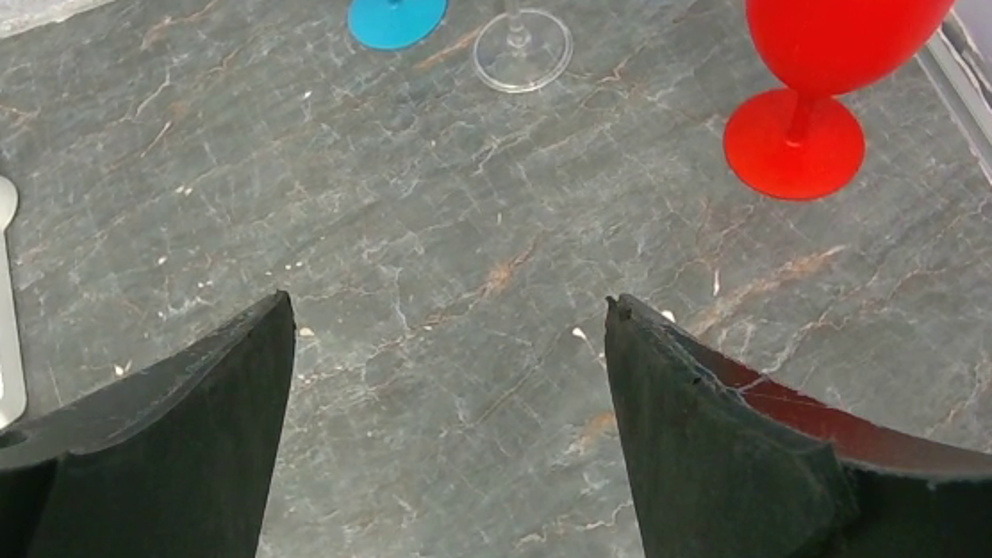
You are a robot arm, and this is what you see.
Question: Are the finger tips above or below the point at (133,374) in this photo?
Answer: above

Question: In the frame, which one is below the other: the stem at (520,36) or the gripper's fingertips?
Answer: the gripper's fingertips

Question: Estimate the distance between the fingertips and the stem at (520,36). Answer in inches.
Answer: 14.1

